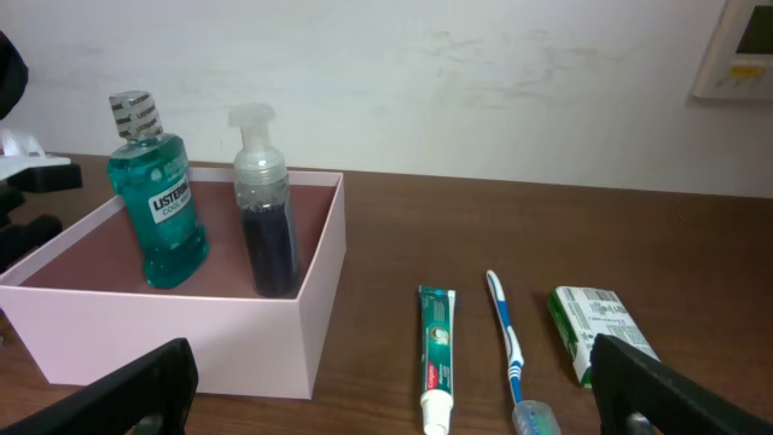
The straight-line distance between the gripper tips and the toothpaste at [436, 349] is 212 mm.
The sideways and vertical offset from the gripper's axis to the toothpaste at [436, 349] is 39 mm to the right and 141 mm down.
